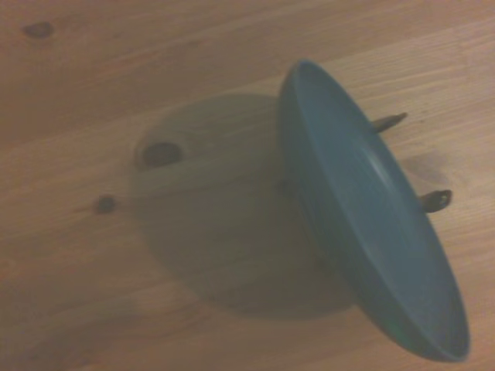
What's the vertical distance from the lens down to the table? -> 0.383 m.
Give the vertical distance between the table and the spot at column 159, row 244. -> 0.000 m.
